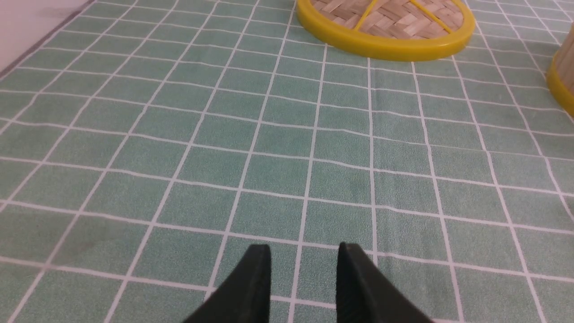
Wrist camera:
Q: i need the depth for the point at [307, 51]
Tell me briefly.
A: I'd estimate 44.6 cm.
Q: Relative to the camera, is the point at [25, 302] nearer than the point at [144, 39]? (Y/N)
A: Y
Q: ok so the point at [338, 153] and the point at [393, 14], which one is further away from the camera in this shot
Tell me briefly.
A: That's the point at [393, 14].
